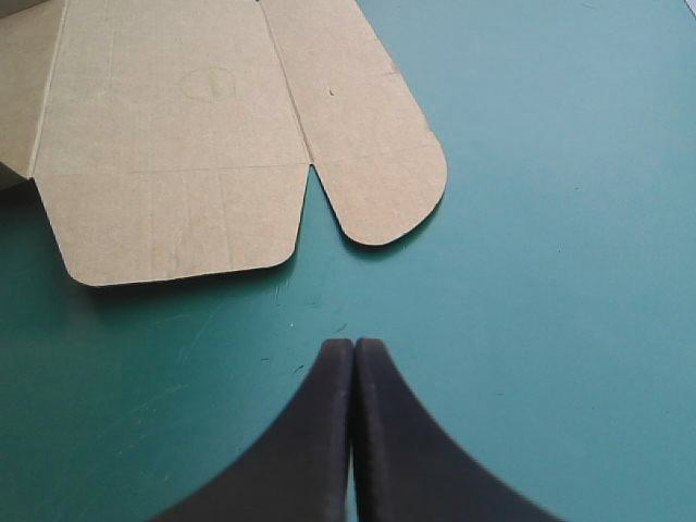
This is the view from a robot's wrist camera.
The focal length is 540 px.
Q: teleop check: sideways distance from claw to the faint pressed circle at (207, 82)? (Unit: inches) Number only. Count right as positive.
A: -4.7
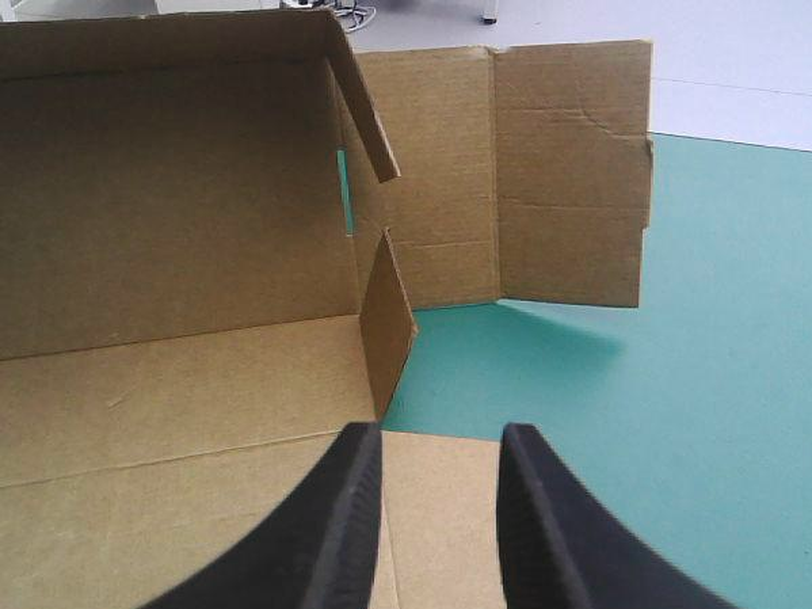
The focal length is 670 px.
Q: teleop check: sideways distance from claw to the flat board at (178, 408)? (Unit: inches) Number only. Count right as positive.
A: -6.4
